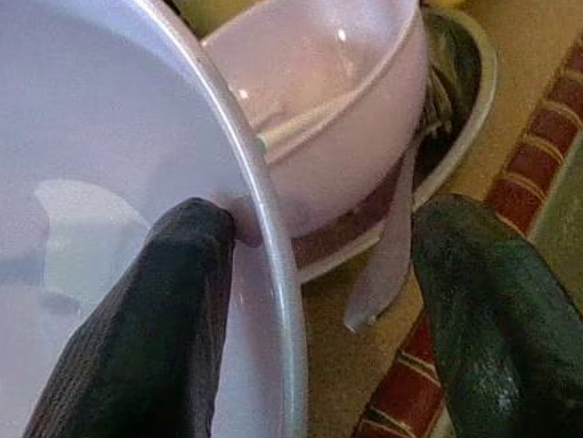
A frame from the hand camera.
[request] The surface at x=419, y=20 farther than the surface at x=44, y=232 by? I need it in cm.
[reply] 5.0 centimetres
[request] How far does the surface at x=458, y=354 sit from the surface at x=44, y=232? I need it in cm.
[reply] 9.9 centimetres
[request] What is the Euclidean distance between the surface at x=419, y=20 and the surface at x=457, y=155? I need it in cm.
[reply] 4.9 centimetres
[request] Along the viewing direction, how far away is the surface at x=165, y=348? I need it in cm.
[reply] 6.3 centimetres
